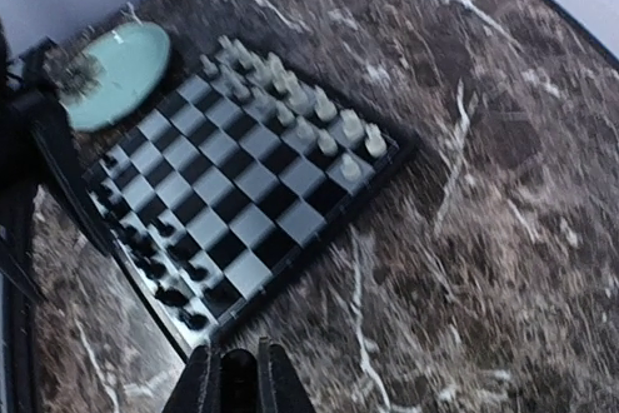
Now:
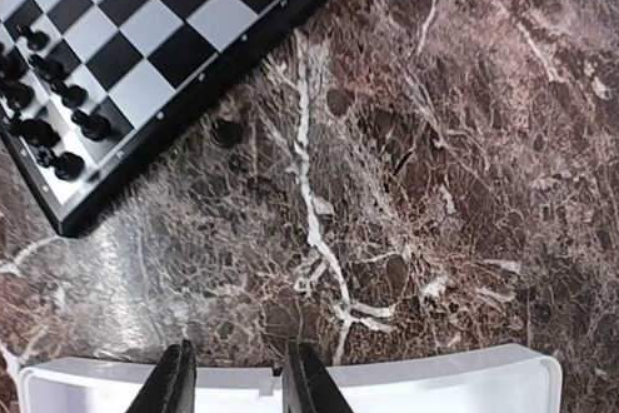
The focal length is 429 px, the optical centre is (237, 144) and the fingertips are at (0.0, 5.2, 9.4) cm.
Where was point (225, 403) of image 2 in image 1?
out of view
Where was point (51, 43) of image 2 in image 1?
[177, 232]
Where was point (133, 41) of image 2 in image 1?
[239, 236]
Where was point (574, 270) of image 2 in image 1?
[553, 373]
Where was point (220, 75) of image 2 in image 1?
[301, 260]
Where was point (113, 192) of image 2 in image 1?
[226, 338]
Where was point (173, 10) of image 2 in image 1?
[266, 214]
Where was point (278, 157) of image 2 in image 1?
[340, 313]
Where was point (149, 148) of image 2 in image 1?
[253, 309]
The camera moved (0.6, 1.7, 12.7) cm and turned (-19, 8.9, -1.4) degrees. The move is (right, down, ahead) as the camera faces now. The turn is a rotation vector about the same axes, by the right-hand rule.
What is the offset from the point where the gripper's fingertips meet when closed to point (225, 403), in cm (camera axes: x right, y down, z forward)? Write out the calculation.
In image 1: out of view, so can't triangulate
Estimated depth ≈ 20.0 cm
Right of the camera ≈ -0.6 cm
Down from the camera ≈ 13.7 cm
From the fingertips = (right, down, depth) − fingertips = (-0.6, 13.7, 20.0) − (0.0, 5.2, 9.4) = (-0.6, 8.5, 10.6) cm
Between the fingers? no
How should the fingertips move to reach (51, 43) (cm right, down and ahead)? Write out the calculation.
In image 1: (177, 232)
Lens distortion: too large to triangulate
Estimated depth ≈ 27.1 cm
Right of the camera ≈ -12.8 cm
Down from the camera ≈ -7.0 cm
From the fingertips = (right, down, depth) − fingertips = (-12.8, -7.0, 27.1) − (0.0, 5.2, 9.4) = (-12.8, -12.2, 17.7) cm
Between the fingers? no
